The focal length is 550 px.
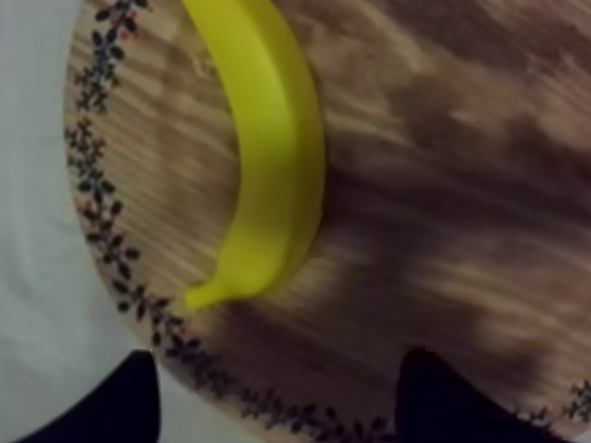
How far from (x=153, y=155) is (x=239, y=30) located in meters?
0.085

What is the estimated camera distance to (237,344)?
27.8 cm

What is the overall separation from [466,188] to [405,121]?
0.128 feet

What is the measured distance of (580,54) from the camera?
0.199m

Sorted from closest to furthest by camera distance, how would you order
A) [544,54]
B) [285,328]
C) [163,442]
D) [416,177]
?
[544,54] → [416,177] → [285,328] → [163,442]

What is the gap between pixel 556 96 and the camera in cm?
20.7

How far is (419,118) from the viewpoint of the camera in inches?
8.91

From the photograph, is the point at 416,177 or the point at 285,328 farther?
the point at 285,328

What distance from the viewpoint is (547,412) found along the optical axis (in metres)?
0.247

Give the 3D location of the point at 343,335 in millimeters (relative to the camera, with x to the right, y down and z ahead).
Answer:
(24, 55, 264)

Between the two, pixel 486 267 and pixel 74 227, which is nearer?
pixel 486 267

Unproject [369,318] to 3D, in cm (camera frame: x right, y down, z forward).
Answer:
(3.5, 4.6, 25.9)

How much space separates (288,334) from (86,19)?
0.611 ft

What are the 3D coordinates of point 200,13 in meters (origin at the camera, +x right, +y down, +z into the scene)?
(-0.038, -0.083, 0.208)

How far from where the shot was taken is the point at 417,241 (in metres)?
0.243

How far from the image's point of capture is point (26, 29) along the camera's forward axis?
0.268 meters

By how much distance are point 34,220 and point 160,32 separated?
0.467 ft

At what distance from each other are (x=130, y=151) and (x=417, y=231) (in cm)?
14.2

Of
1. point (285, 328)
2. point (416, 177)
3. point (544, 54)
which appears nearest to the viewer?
point (544, 54)

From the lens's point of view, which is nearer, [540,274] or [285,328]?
[540,274]

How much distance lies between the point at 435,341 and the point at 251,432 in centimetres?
11.4

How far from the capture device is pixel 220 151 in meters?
0.254

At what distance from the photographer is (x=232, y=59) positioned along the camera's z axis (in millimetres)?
205
